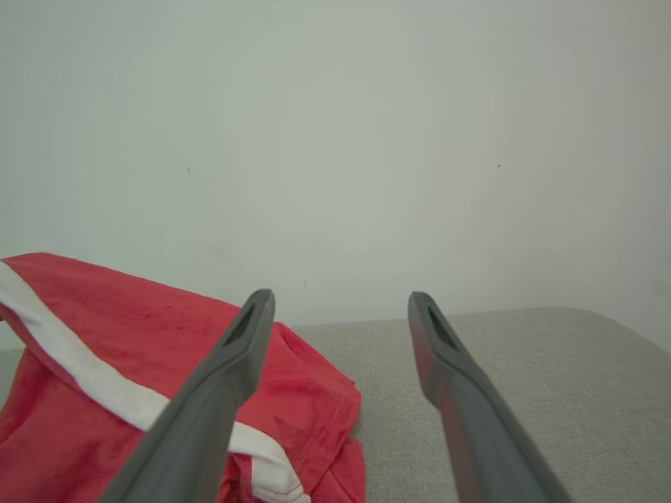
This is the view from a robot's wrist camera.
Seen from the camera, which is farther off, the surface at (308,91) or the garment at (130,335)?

The surface at (308,91).

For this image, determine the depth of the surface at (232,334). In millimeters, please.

About 88 mm.

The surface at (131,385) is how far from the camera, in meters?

About 0.207 m.

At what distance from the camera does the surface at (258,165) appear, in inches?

About 23.9 in.

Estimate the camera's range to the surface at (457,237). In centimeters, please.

About 63.1 cm.

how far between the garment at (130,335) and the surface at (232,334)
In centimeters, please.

About 19.0 cm.

